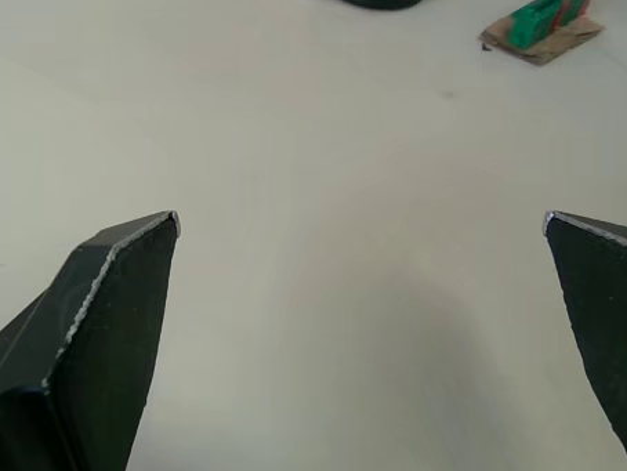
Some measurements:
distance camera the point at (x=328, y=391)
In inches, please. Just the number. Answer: 4.7
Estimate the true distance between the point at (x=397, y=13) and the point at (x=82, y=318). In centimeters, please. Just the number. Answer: 18.8
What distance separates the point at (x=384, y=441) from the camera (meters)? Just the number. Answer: 0.115
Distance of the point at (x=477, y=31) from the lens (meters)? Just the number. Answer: 0.209
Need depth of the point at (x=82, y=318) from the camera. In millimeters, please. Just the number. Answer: 66
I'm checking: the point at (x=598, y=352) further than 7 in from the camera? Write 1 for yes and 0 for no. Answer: 0
